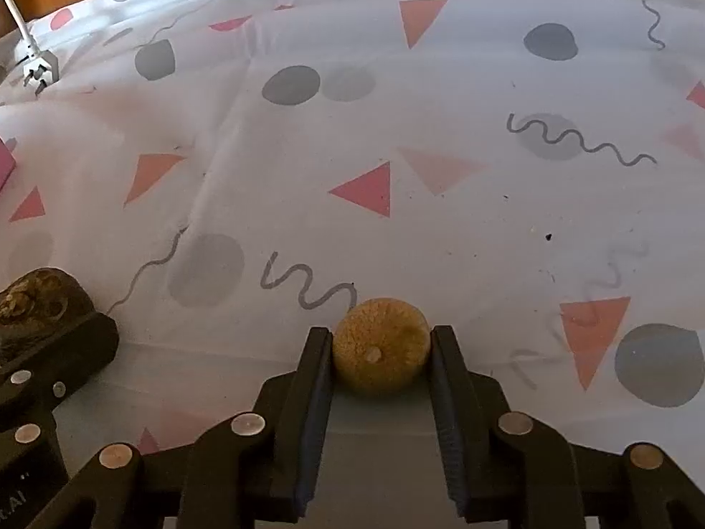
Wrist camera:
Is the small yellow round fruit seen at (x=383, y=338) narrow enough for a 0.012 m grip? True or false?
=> False.
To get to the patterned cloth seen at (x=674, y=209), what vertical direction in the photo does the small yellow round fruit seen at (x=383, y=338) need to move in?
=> Up.
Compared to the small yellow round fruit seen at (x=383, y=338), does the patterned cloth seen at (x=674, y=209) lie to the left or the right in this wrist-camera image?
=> Right.
